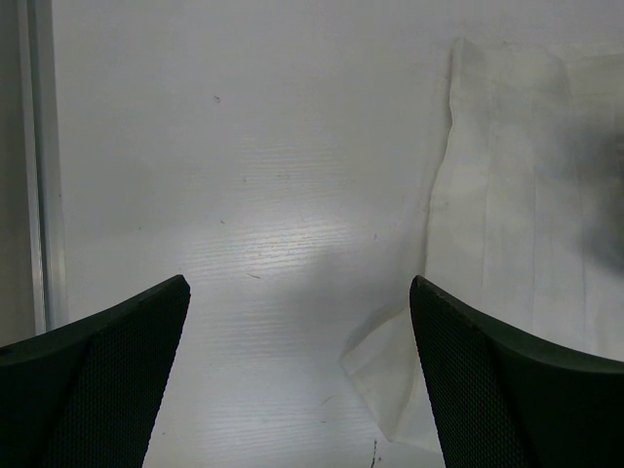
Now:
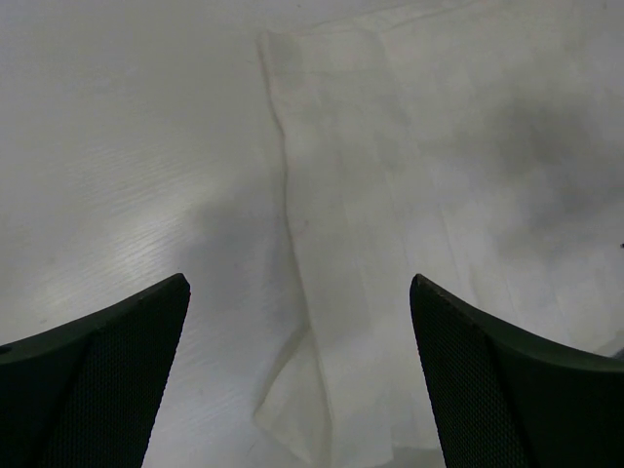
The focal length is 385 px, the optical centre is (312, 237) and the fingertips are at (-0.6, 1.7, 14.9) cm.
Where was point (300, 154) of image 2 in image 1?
[461, 143]
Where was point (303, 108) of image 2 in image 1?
[475, 106]
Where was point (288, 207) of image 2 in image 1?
[434, 187]
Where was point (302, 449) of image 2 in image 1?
[375, 405]
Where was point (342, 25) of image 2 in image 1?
[534, 49]
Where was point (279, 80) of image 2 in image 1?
[461, 79]
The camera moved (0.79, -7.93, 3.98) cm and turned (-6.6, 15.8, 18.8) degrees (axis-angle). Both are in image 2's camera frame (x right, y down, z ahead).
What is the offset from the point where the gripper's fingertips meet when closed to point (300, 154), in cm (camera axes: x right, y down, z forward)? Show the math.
In image 1: (461, 143)
Lens distortion: small
With the camera's turn undone = (461, 143) rotated by (6.6, -15.8, -18.8) degrees = (309, 75)
Disparity in y = 75 - 154 = -79 px
Pixels from centre = 75 - 237 = -162 px
Depth = (focal length · move down - pixels from centre · move ahead) / disparity = (385 · (-7.93) - (-162) · 3.98) / (-79) = (-3053.05 - (-644.76)) / (-79) = -2408.29 / (-79) = 30.5 cm
Right of the camera = (x - centre x) · depth / focal length = (300 - 312) · 30.5 / 385 = -1.0 cm
Down from the camera = (y - centre y) · depth / focal length = (154 - 237) · 30.5 / 385 = -6.6 cm
Offset = (right, down, depth) - fingertips = (-1.0, -6.6, 30.5) - (-0.6, 1.7, 14.9) = (-0.4, -8.3, 15.6) cm
Between the fingers? no
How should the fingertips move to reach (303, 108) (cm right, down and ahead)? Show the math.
In image 1: (475, 106)
Lens distortion: small
With the camera's turn undone = (475, 106) rotated by (6.6, -15.8, -18.8) degrees = (311, 35)
Disparity in y = 35 - 108 = -73 px
Pixels from centre = 35 - 237 = -202 px
Depth = (focal length · move down - pixels from centre · move ahead) / disparity = (385 · (-7.93) - (-202) · 3.98) / (-73) = (-3053.05 - (-803.96)) / (-73) = -2249.09 / (-73) = 30.8 cm
Right of the camera = (x - centre x) · depth / focal length = (303 - 312) · 30.8 / 385 = -0.7 cm
Down from the camera = (y - centre y) · depth / focal length = (108 - 237) · 30.8 / 385 = -10.3 cm
Offset = (right, down, depth) - fingertips = (-0.7, -10.3, 30.8) - (-0.6, 1.7, 14.9) = (-0.1, -12.0, 15.9) cm
Between the fingers? no
